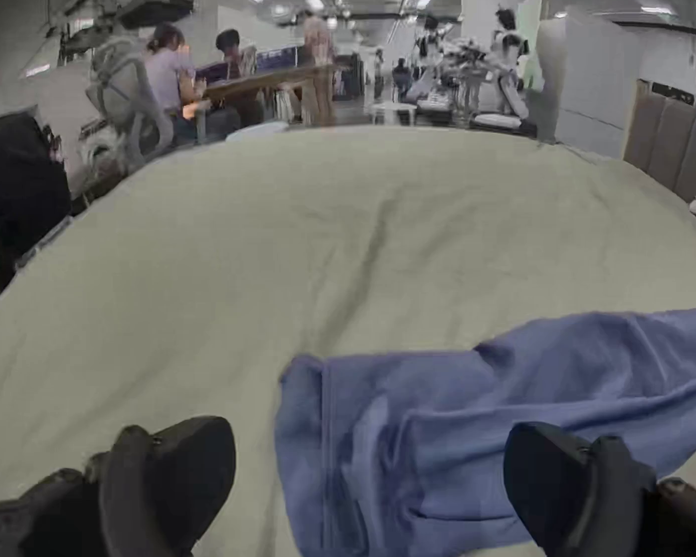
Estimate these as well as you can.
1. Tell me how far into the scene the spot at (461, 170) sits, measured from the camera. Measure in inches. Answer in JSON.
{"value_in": 18.5}
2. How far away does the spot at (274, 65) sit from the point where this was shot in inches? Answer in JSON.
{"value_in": 60.5}
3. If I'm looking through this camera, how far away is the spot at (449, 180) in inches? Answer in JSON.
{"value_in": 16.8}
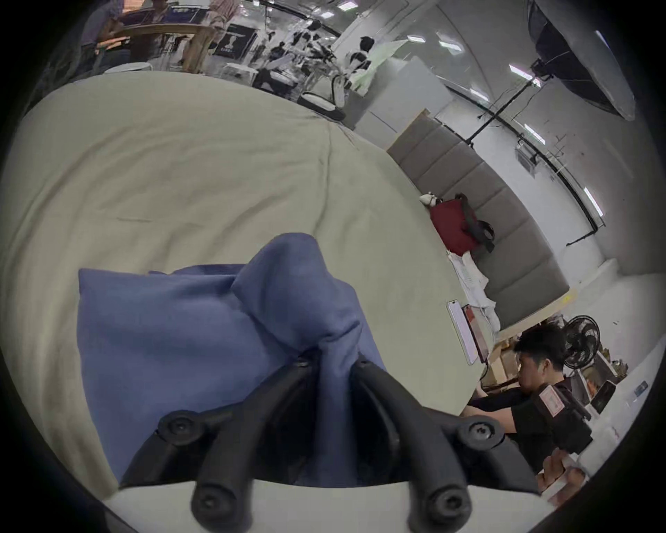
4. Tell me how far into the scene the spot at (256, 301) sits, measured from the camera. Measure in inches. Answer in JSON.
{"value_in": 5.0}
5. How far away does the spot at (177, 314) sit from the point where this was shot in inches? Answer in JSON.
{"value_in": 4.0}
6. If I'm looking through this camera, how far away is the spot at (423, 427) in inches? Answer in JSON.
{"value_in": 1.8}
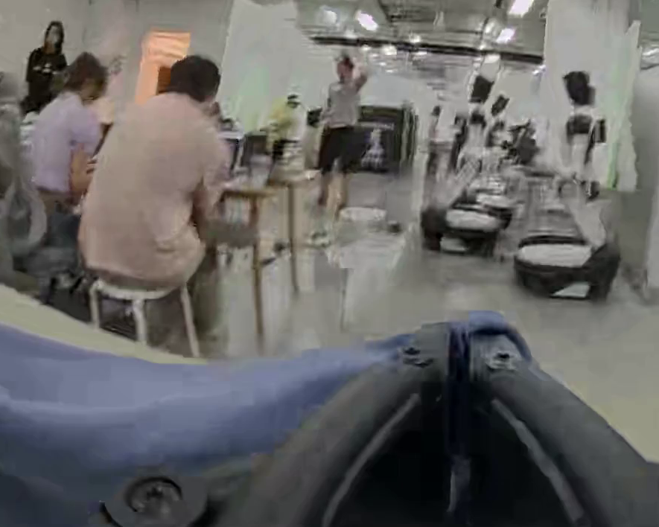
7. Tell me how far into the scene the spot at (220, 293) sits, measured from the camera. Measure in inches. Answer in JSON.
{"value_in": 78.4}
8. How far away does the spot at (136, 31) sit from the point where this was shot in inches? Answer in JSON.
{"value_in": 253.8}
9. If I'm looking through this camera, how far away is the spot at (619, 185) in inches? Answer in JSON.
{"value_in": 103.8}
